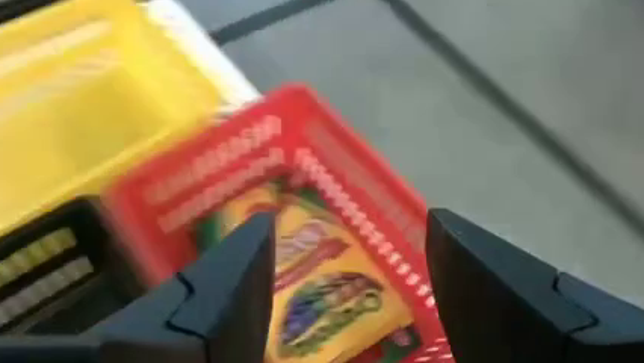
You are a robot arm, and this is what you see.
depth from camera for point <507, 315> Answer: 7.5 cm
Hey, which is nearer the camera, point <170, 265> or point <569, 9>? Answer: point <170, 265>
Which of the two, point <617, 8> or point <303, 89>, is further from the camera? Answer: point <617, 8>
